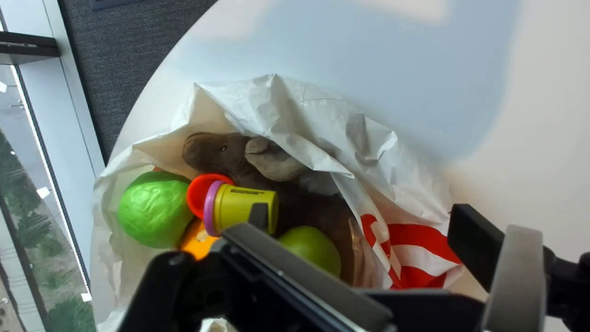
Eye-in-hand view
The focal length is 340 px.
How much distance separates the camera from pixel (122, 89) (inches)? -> 45.6 in
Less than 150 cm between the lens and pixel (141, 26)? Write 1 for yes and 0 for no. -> 1
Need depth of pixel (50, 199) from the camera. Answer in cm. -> 128.4 cm
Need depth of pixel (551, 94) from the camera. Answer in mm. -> 318 mm
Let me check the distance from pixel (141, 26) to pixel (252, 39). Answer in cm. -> 93.3 cm
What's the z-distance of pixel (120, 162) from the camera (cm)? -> 31.7 cm
